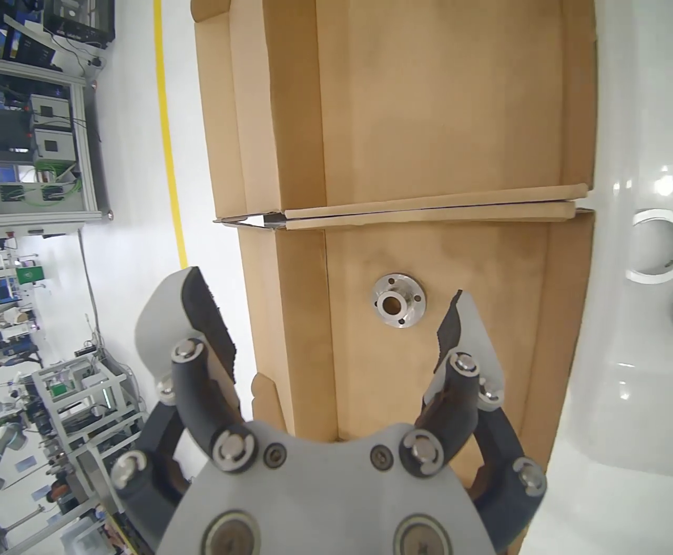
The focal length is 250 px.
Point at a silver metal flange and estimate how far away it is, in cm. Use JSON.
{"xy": [398, 297], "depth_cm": 23.4}
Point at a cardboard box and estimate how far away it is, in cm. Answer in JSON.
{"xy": [330, 103], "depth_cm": 25.4}
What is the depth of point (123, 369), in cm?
291.6
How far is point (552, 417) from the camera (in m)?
0.151
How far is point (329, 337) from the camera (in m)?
0.313
